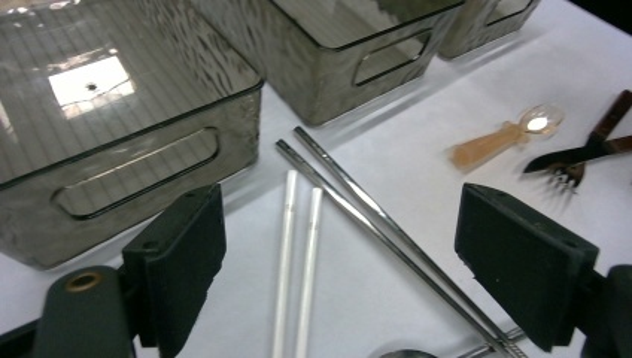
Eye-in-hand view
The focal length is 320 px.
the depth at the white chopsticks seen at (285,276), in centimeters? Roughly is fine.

20 cm.

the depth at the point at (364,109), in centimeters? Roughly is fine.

29 cm.

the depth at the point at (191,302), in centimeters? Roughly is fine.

7 cm.

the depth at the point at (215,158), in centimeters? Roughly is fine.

20 cm.

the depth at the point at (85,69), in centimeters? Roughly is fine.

26 cm.

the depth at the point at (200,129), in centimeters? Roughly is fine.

17 cm.

